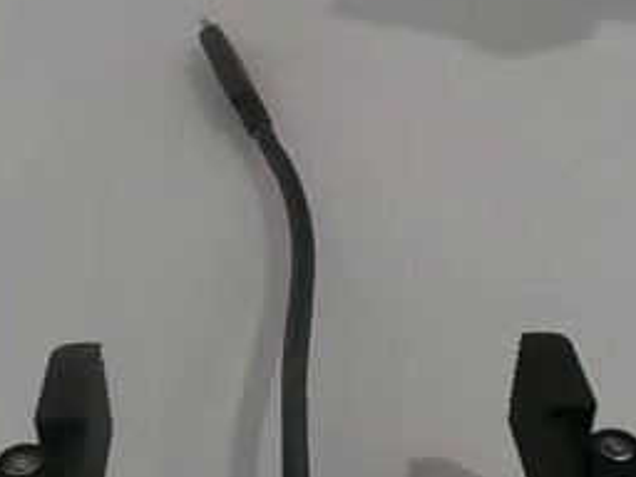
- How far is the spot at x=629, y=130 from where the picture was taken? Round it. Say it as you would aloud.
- Twenty-four centimetres.
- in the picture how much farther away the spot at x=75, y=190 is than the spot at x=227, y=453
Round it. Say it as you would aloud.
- Five centimetres.
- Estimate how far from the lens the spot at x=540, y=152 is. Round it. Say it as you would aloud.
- Twenty-three centimetres.
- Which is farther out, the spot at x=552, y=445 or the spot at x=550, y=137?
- The spot at x=550, y=137.
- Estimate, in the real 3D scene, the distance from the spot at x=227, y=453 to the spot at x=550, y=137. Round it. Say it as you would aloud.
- Eleven centimetres.
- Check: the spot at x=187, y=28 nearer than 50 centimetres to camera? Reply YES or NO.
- YES.
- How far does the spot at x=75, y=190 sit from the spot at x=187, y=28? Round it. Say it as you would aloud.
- Six centimetres.
